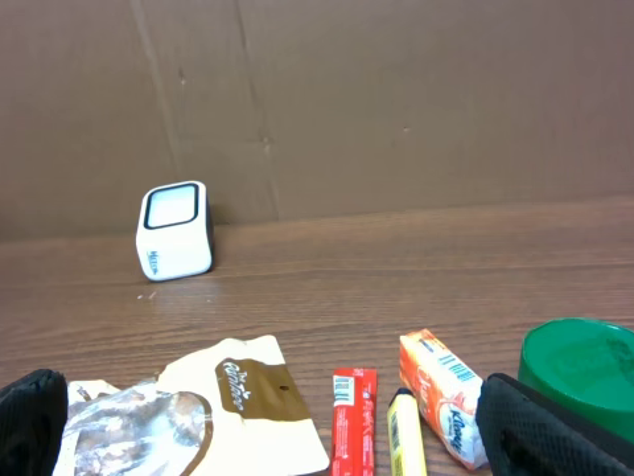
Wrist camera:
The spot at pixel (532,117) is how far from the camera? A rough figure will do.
~0.54 metres
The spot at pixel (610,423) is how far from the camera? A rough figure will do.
~0.21 metres
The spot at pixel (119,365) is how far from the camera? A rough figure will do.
~0.39 metres
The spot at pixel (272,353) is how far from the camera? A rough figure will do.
~0.38 metres
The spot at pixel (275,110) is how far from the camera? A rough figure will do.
~0.58 metres
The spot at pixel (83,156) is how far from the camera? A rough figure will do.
~0.65 metres
